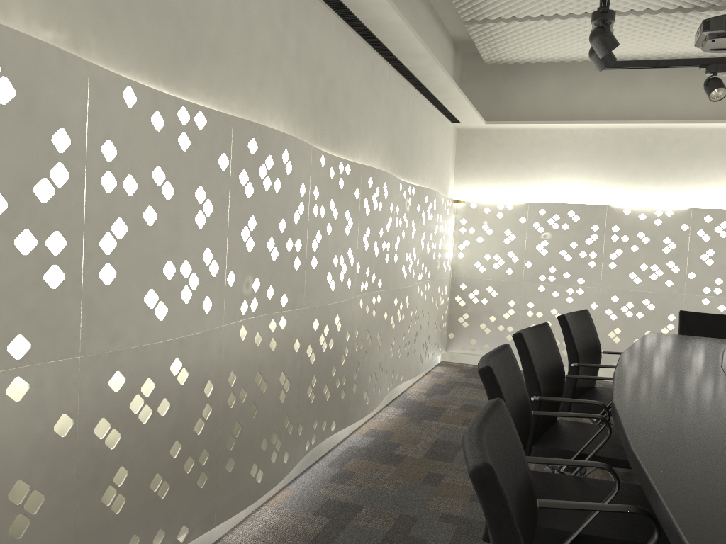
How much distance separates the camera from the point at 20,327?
1.27m

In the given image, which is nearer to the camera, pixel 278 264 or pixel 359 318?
pixel 278 264

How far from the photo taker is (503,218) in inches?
204

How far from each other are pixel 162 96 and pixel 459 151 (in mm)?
4054

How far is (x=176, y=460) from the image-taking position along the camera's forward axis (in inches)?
70.5

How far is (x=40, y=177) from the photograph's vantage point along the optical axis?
1.27 metres

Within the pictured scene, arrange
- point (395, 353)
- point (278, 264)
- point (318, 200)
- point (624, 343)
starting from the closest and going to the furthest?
1. point (278, 264)
2. point (318, 200)
3. point (395, 353)
4. point (624, 343)

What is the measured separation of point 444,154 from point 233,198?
333 cm

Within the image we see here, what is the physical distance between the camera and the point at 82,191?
1.38 metres

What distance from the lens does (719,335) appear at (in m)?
3.35

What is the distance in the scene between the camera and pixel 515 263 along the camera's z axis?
5151mm

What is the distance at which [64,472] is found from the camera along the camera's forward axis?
1.39 m

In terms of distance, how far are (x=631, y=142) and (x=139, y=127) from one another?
438 cm

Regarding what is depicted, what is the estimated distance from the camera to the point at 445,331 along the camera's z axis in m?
5.32

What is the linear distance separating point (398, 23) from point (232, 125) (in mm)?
1246

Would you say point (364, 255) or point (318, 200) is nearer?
point (318, 200)

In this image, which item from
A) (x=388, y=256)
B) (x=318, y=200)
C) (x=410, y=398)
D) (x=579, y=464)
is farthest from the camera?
(x=410, y=398)

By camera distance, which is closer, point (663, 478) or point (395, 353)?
point (663, 478)

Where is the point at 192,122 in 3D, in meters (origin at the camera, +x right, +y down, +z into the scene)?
(-0.48, -0.42, 1.76)

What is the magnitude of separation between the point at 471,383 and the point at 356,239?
2114 mm

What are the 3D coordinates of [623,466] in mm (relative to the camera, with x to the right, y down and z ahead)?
(846, 632, 2042)

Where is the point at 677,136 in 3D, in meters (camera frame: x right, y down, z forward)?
(2.43, -1.05, 4.85)

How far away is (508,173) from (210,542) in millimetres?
4014
